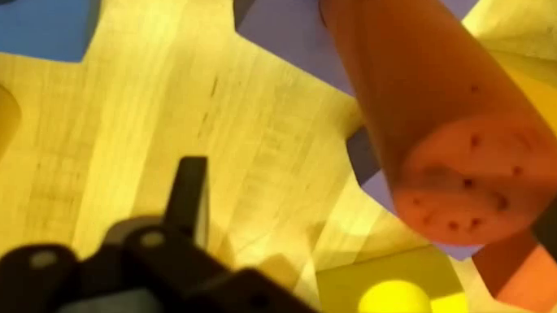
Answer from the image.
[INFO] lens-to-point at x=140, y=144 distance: 0.296 metres
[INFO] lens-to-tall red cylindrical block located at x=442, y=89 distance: 0.129 metres
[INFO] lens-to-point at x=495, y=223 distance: 0.134 metres
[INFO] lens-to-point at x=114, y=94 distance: 0.278 metres
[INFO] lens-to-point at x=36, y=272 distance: 0.102 metres
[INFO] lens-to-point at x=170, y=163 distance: 0.304 metres
